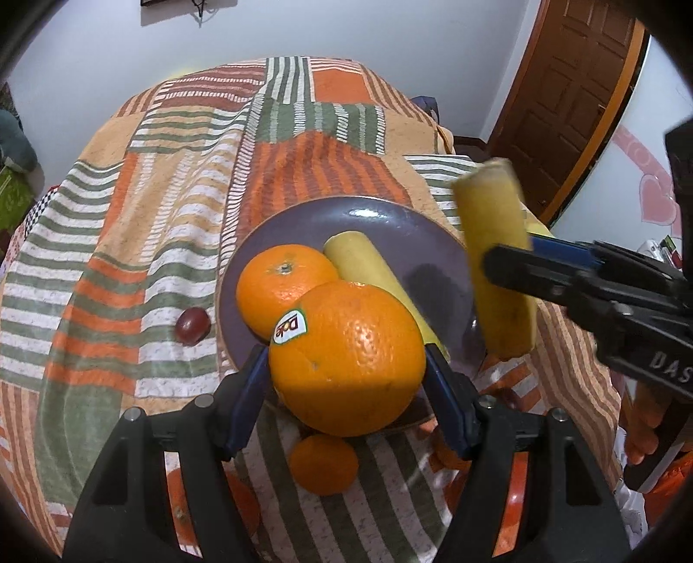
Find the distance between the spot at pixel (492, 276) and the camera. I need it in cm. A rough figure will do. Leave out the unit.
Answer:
11
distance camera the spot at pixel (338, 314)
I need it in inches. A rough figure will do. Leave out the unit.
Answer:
4
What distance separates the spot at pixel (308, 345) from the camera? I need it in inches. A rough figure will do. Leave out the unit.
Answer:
4
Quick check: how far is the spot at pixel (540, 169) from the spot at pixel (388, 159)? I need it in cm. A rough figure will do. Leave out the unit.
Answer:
189
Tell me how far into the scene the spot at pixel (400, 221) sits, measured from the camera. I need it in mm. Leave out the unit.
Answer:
228
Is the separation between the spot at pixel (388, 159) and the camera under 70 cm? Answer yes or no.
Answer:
yes
